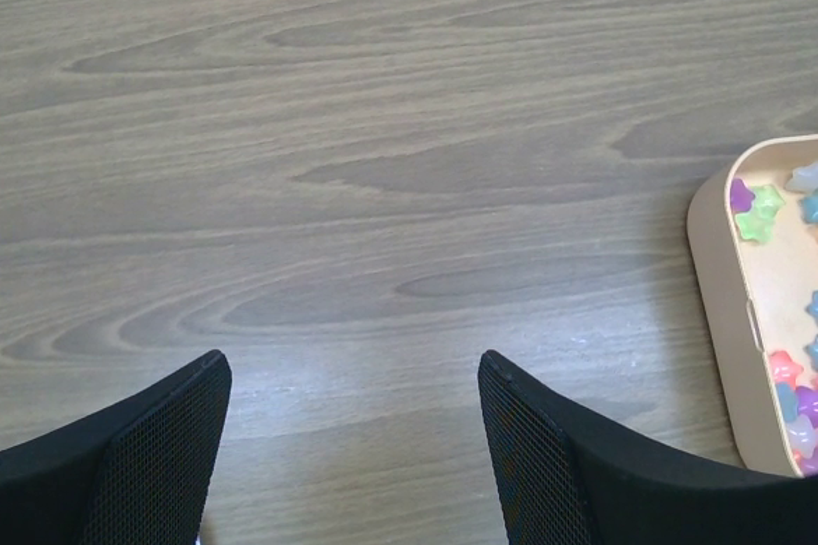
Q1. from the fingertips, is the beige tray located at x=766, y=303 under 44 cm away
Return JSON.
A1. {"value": true}

